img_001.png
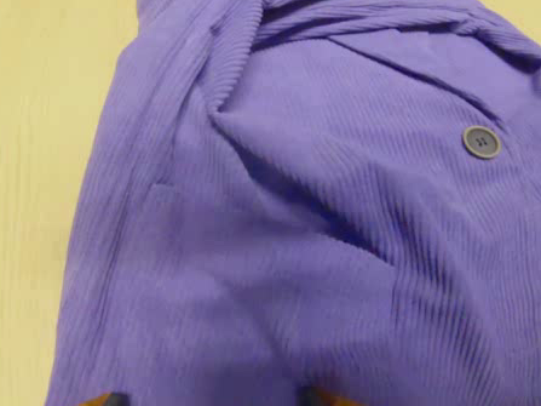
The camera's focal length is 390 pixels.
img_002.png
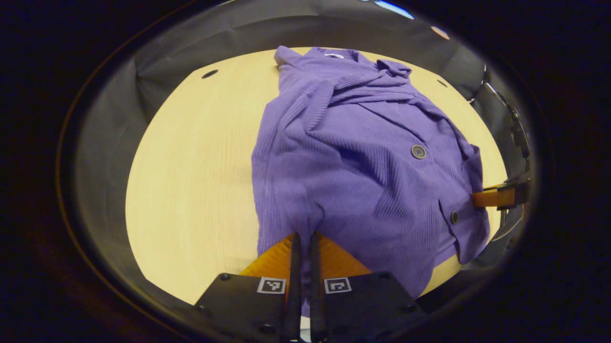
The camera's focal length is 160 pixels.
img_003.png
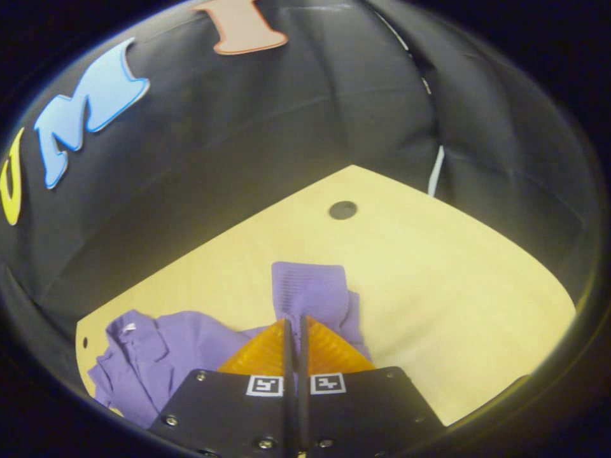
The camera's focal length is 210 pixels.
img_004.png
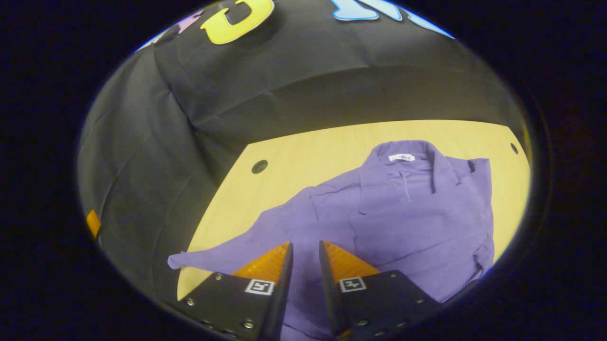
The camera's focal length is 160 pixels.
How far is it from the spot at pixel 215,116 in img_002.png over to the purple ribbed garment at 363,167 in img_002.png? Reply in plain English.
They're about 10.0 inches apart.
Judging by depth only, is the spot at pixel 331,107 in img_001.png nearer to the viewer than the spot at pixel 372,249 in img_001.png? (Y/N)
N
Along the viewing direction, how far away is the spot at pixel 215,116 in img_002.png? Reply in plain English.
The spot at pixel 215,116 in img_002.png sits about 8.6 inches away.
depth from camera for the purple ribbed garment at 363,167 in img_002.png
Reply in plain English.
About 6.3 inches.
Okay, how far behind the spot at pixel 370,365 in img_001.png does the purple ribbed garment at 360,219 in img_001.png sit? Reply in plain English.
It's 1.0 inches farther away.
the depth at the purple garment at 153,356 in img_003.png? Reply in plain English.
The purple garment at 153,356 in img_003.png sits about 6.9 inches away.
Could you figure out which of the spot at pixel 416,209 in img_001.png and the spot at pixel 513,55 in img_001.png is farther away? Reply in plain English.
The spot at pixel 513,55 in img_001.png, it's more distant.
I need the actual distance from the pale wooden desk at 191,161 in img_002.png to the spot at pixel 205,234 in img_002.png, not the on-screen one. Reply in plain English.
About 4.8 inches.
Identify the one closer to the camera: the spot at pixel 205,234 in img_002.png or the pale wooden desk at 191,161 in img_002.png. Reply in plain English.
The closer one is the spot at pixel 205,234 in img_002.png.
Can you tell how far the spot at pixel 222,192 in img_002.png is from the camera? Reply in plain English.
Depth: 6.5 inches.
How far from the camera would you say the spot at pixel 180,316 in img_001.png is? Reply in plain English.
Its depth is about 5.7 inches.
